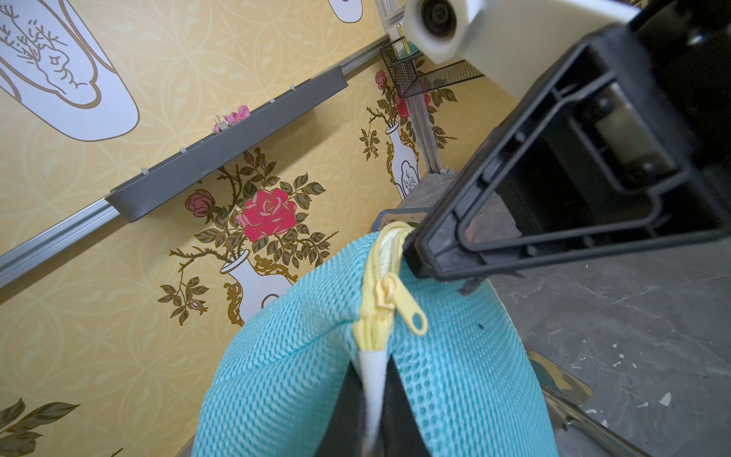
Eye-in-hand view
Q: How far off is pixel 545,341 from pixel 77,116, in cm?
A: 74.2
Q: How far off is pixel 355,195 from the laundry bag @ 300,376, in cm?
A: 63.7
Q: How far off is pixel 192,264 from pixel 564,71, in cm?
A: 58.0
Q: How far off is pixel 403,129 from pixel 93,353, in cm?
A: 84.4
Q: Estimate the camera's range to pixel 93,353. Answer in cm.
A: 41.1
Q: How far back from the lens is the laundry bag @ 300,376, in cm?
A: 10.1
